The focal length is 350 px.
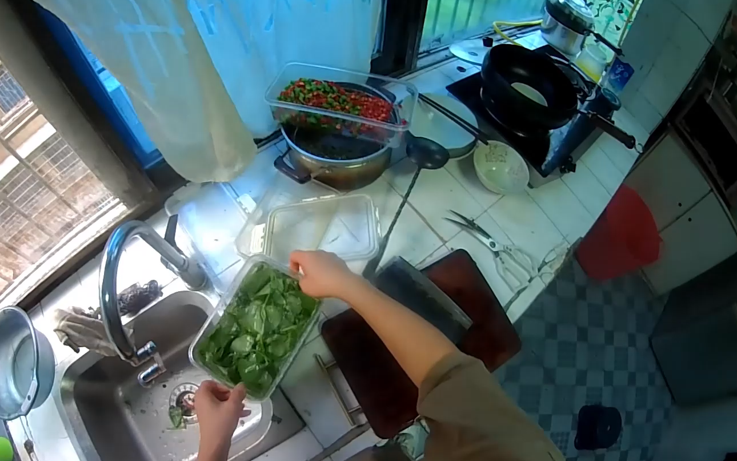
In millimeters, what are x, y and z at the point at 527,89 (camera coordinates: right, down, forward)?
(411, -355, 774)

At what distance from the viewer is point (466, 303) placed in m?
0.670

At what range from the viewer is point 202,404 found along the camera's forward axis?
1.320 feet

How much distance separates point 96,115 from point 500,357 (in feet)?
2.863

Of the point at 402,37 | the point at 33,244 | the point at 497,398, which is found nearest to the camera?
the point at 497,398

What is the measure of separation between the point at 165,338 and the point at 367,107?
663 mm

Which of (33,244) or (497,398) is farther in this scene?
(33,244)

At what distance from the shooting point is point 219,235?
0.720m

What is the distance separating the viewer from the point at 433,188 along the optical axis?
0.811m

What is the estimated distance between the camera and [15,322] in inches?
21.62

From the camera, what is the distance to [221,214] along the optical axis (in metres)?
0.740

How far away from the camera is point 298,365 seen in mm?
611

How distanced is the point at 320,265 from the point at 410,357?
191 millimetres

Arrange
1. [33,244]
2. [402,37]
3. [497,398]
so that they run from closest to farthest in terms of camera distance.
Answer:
[497,398] → [33,244] → [402,37]

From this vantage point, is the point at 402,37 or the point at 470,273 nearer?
the point at 470,273

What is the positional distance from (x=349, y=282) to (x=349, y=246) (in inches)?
8.99

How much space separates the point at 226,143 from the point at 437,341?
47.6 cm

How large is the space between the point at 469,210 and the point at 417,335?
43.4 cm

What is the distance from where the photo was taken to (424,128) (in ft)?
2.603

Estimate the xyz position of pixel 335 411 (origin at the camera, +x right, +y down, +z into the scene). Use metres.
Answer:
(-0.050, 0.323, 0.572)

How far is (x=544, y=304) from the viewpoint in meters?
1.481

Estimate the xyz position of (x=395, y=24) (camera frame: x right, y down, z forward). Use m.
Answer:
(0.093, -0.540, 0.816)

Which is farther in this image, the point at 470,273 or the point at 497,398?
the point at 470,273
